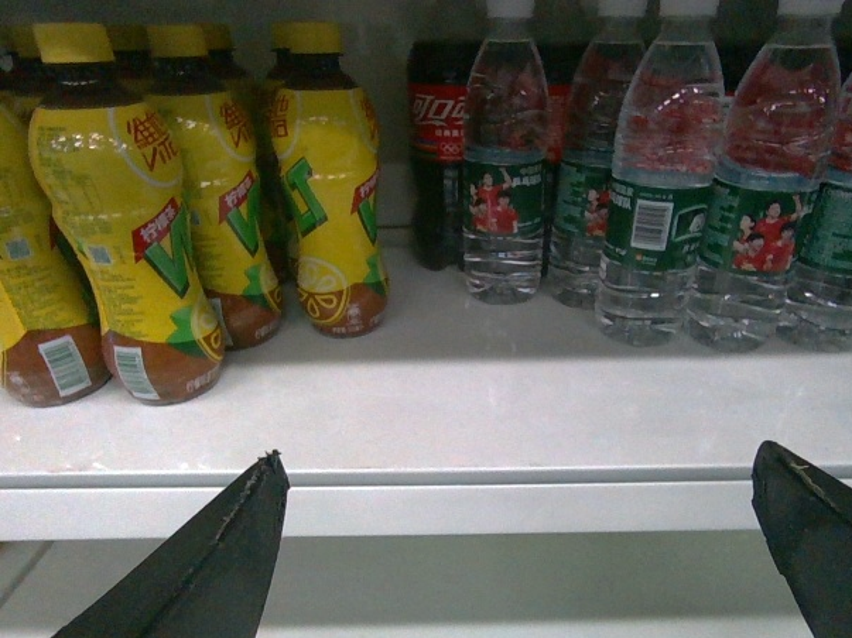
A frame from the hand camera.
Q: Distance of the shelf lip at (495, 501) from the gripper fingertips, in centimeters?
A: I'd put it at 20.8 centimeters.
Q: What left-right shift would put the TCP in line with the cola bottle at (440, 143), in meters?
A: Close to 0.026 meters left.
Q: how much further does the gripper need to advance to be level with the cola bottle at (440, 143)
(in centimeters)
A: 40.7 centimeters along the approach axis.
